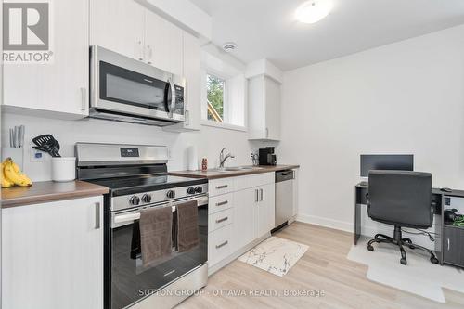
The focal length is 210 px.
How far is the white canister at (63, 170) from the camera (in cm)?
142.6
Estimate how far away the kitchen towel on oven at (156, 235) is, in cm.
138.4
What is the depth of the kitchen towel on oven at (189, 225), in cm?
162.0
